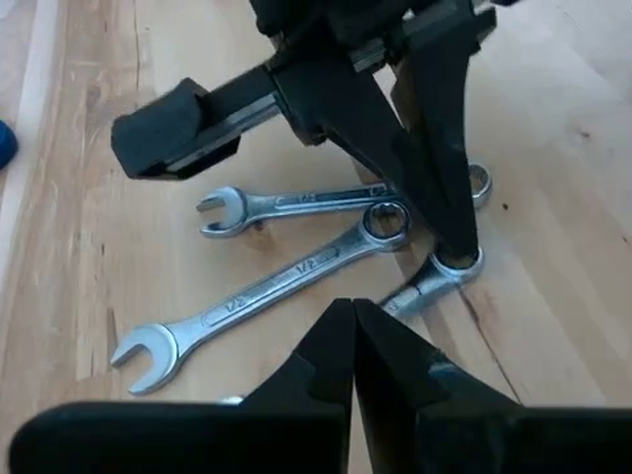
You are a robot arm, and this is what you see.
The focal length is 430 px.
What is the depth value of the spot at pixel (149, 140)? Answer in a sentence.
The distance from the camera to the spot at pixel (149, 140) comes out to 15.5 cm.
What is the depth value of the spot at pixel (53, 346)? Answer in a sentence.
The distance from the camera to the spot at pixel (53, 346) comes out to 17.1 cm.
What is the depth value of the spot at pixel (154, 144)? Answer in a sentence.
The distance from the camera to the spot at pixel (154, 144) comes out to 15.5 cm.
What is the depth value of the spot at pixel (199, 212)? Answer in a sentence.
The distance from the camera to the spot at pixel (199, 212) comes out to 19.7 cm.
